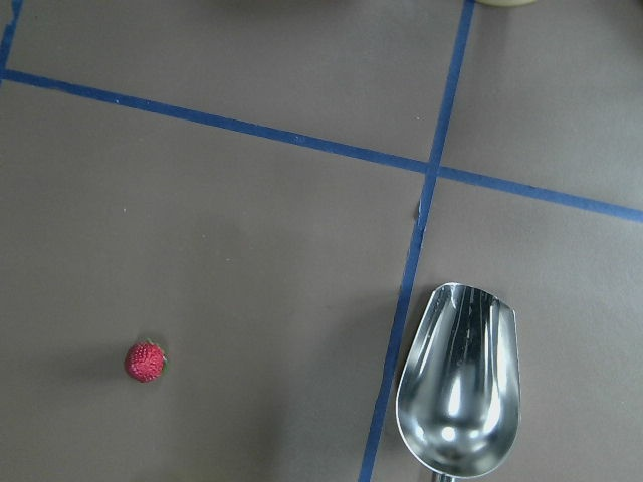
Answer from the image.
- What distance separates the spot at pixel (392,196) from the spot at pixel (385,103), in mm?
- 83 millimeters
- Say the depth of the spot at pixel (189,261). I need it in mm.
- 403 millimeters
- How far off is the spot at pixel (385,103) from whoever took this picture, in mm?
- 411 millimeters
